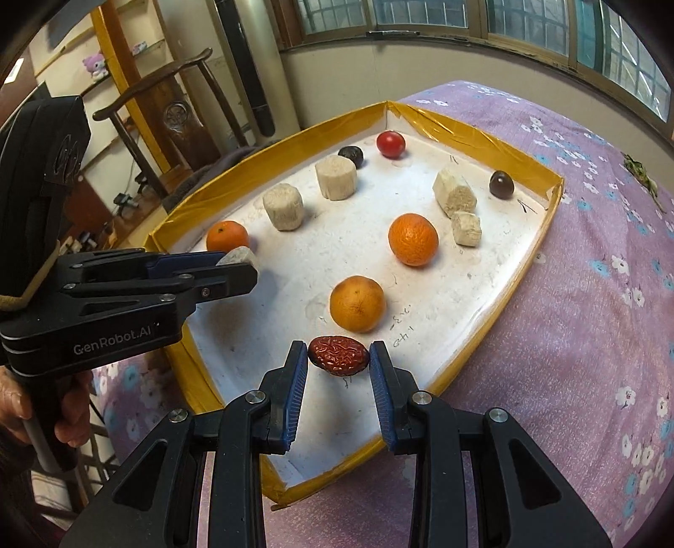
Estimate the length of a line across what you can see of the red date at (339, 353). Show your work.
True size ≈ 1.9 cm
Endpoints: (339, 336), (339, 376)
Size in pixels = 376 - 336 = 40 px
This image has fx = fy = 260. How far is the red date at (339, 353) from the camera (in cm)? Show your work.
Depth = focal length · true size / size in pixels = 260 · 1.9 / 40 = 12.3 cm
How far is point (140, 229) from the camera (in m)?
1.151
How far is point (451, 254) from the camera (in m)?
0.172
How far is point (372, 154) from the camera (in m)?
0.257
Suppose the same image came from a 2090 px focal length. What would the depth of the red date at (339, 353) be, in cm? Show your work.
Depth = focal length · true size / size in pixels = 2090 · 1.9 / 40 = 99.3 cm
